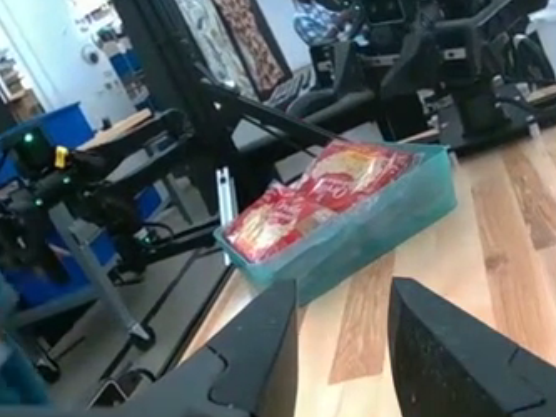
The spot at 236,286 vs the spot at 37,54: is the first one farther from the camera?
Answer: Nope
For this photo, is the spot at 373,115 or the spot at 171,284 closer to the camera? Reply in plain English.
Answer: Of the spot at 373,115 and the spot at 171,284, the one in front from the camera's view is the spot at 373,115.
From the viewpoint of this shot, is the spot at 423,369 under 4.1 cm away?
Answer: Nope
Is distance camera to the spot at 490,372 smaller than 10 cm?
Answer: Yep
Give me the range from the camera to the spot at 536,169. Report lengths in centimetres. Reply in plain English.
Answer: In camera coordinates, the spot at 536,169 has a depth of 59.9 cm.
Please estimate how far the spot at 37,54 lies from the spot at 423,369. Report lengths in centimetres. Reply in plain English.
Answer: The Euclidean distance from the spot at 37,54 to the spot at 423,369 measures 470.1 cm.
